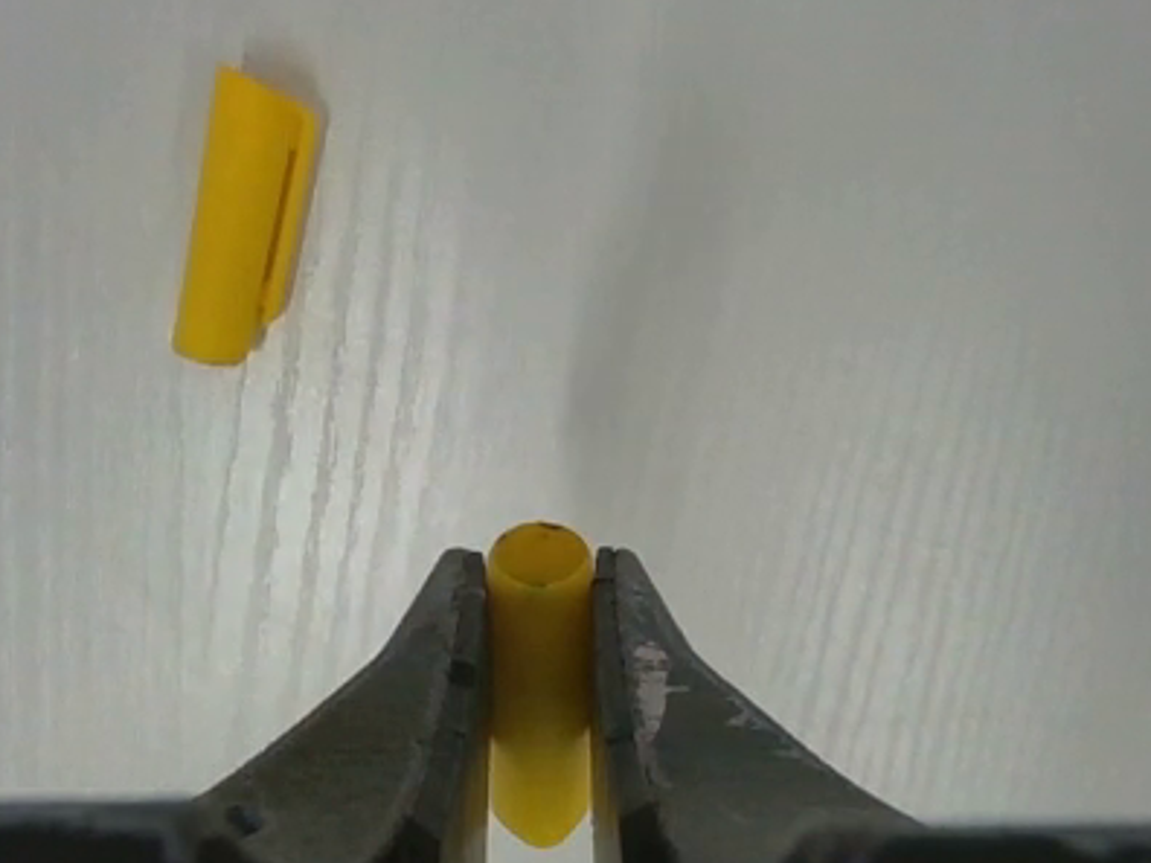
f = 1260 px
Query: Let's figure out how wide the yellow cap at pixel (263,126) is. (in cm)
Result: About 1.5 cm across.
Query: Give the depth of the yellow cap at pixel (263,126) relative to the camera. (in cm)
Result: Approximately 17.4 cm.
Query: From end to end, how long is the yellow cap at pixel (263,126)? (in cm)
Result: It comes to about 4.0 cm.
